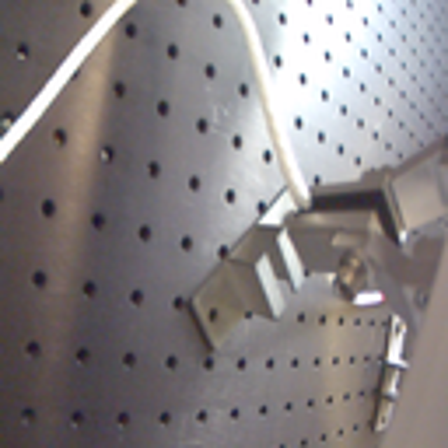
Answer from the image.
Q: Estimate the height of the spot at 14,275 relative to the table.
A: ~0.0cm
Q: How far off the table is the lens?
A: ~17.3cm
